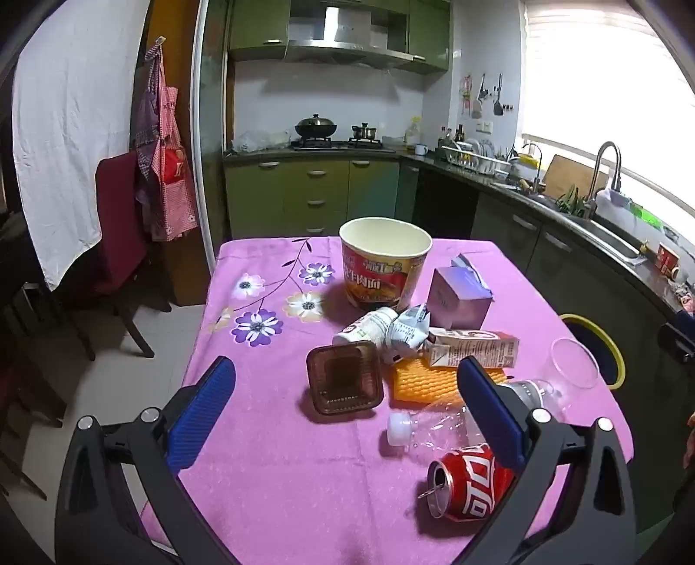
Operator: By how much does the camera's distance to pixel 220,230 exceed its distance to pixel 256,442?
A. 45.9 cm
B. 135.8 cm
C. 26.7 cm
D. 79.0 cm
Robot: B.
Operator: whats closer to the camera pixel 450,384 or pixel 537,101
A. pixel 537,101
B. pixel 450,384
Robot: B.
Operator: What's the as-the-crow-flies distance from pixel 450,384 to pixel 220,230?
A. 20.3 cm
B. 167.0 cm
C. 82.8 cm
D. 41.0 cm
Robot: B.
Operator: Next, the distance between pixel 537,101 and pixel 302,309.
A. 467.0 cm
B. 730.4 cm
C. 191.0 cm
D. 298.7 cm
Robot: C.
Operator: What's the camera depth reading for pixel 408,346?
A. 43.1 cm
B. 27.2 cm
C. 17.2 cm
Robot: B.
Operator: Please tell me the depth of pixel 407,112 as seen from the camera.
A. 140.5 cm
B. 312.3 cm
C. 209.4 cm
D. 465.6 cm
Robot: C.
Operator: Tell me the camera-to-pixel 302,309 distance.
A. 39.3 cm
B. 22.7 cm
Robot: A.
